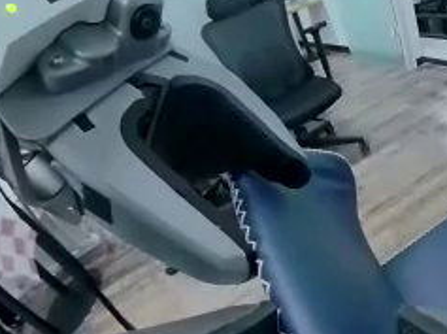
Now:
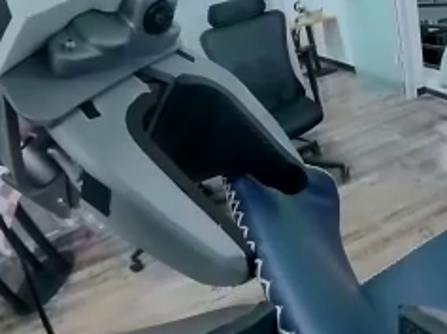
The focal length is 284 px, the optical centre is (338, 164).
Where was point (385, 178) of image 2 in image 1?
[406, 145]
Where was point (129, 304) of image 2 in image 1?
[171, 308]
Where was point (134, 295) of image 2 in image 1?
[174, 298]
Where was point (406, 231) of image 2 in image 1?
[438, 190]
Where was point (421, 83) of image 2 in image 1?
[419, 53]
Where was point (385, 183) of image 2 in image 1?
[407, 151]
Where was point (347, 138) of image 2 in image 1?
[358, 114]
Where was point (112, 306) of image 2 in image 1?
[153, 314]
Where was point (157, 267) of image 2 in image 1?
hidden
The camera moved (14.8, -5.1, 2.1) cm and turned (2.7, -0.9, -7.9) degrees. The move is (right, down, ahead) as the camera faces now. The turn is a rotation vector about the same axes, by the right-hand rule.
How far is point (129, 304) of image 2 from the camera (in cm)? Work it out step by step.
Match in image 1: (171, 308)
Lens distortion: too large to triangulate
Estimated depth ≈ 108.7 cm
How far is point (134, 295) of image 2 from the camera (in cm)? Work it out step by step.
Match in image 1: (174, 298)
Lens distortion: too large to triangulate
Estimated depth ≈ 113.1 cm
